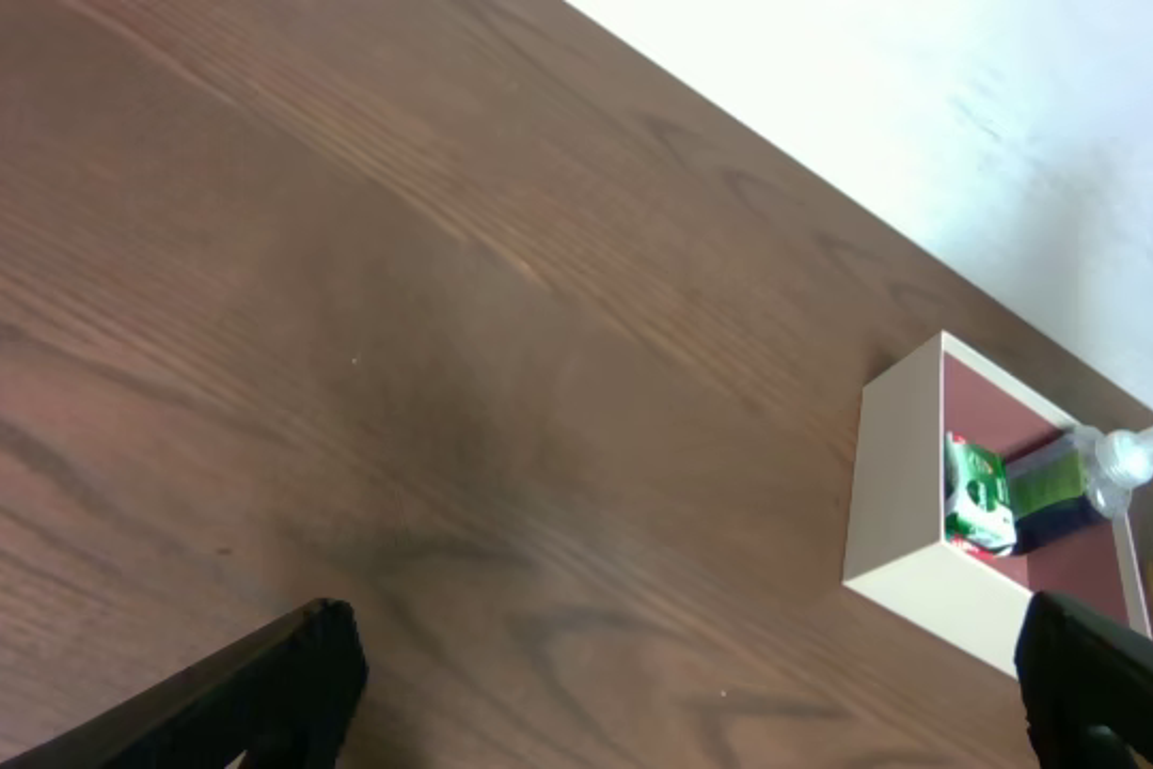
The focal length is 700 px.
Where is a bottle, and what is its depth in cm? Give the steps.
Location: (1075, 479)
Opposite edges: (1077, 427), (1119, 515)
Size in the image = sqrt((1119 - 1077)^2 + (515 - 427)^2) = 98 px
Real size ≈ 7.1 cm
Depth = focal length * real size / size in the image = 700 * 7.1 / 98 = 50.7 cm
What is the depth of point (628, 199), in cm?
56.9
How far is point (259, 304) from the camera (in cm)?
37.5
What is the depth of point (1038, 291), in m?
0.769
